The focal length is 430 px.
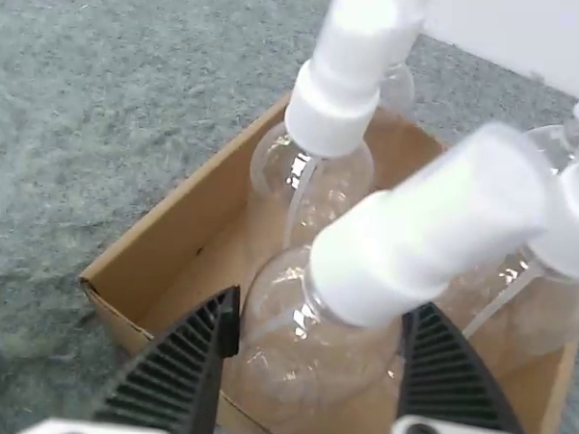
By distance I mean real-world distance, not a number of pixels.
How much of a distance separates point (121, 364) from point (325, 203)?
120mm

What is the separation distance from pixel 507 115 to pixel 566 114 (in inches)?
2.36

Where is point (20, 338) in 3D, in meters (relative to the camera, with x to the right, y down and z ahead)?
(-0.117, 0.053, 0.190)

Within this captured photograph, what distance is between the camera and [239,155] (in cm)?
20.7

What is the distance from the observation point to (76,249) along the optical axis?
8.65 inches

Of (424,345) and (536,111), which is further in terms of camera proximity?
(536,111)

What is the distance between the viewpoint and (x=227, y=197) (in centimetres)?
22.0

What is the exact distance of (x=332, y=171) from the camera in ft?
0.44

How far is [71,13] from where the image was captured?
342 mm

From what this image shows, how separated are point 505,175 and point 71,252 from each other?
0.21m

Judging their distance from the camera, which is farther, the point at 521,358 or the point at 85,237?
the point at 85,237

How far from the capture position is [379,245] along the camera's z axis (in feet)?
0.24

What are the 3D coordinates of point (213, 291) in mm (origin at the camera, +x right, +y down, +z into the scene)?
(-38, 37, 216)

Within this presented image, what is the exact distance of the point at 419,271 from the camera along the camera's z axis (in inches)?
2.71

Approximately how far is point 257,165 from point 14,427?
0.461 ft

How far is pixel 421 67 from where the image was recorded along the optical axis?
14.66 inches

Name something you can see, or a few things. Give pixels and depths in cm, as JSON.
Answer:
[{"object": "cardboard box", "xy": [168, 236], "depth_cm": 18.5}]

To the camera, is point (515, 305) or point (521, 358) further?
point (521, 358)
